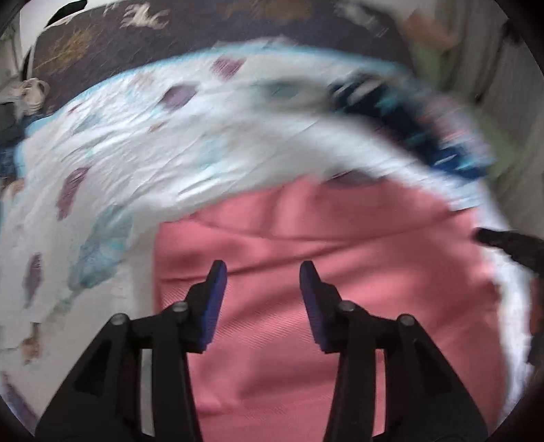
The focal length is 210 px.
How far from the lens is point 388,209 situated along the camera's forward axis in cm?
18.0

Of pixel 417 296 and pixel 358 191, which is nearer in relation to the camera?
pixel 417 296

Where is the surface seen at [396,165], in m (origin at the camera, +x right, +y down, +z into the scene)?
(0.156, -0.067, 0.223)

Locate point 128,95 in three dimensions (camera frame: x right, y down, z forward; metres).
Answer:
(-0.371, -0.324, 0.382)

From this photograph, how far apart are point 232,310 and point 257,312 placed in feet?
0.055

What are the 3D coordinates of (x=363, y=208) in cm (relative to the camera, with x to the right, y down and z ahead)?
(8.2, -1.0, 17.7)

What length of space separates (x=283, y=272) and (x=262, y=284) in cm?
1.7

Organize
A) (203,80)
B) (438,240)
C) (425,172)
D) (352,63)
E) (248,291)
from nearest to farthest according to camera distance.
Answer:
(248,291) → (438,240) → (425,172) → (203,80) → (352,63)

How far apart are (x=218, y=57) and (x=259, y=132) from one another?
41.9cm

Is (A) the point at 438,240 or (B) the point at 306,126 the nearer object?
(A) the point at 438,240

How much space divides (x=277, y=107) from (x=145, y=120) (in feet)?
0.967

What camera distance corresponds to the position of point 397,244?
15.8cm

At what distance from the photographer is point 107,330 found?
6.4 cm

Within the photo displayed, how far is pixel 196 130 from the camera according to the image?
0.242 m

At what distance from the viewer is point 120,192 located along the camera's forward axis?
18.0cm

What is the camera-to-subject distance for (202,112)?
390 millimetres

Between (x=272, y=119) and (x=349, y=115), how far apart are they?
16.7cm

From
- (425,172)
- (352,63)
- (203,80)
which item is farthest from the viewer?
(352,63)

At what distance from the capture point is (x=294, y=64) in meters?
0.445

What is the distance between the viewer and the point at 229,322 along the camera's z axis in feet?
0.411

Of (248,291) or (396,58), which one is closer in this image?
(248,291)

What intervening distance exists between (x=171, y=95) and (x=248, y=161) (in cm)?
36.5

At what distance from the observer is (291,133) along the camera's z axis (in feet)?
0.789
